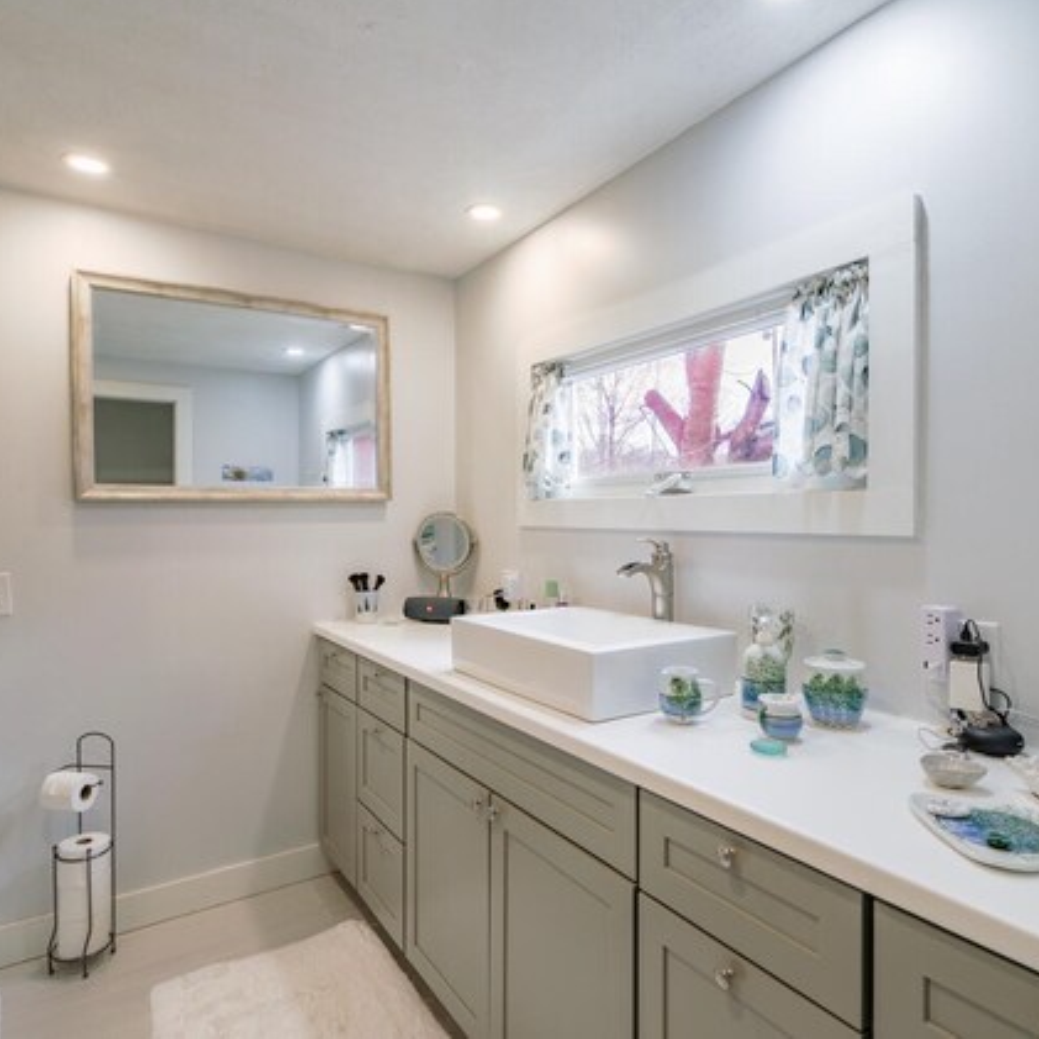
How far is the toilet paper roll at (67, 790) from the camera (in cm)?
201.4
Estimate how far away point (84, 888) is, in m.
2.072
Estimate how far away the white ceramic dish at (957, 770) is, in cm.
104.9
